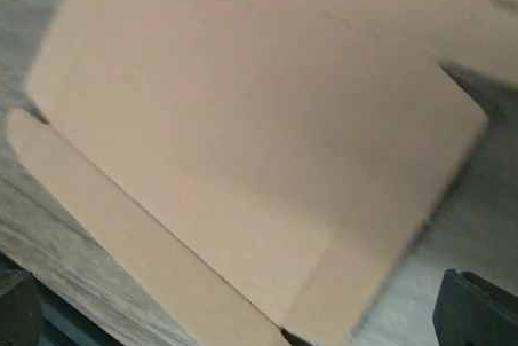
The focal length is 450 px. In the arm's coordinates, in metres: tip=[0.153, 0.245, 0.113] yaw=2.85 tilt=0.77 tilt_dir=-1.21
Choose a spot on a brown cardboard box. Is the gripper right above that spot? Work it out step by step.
Brown cardboard box: pixel (254, 156)
Where the gripper would land: (367, 253)
Error right in the picture: about -0.052 m
Error up in the picture: about 0.043 m
Picture right, in the arm's axes = (cos(yaw), sin(yaw)) = (cos(2.85), sin(2.85)) = (-0.958, 0.287)
Picture up, in the arm's axes = (-sin(yaw), cos(yaw)) = (-0.287, -0.958)
Move = error right * picture right + error up * picture up = -0.052 * (-0.958, 0.287) + 0.043 * (-0.287, -0.958) = (0.037, -0.056) m
Target = tip + move = (0.153, 0.245) + (0.037, -0.056) = (0.190, 0.189) m
Length of the move = sqrt(0.037^2 + (-0.056)^2) = 0.067 m
Lined up (within 0.02 m)? 0.067 >= 0.02, so no
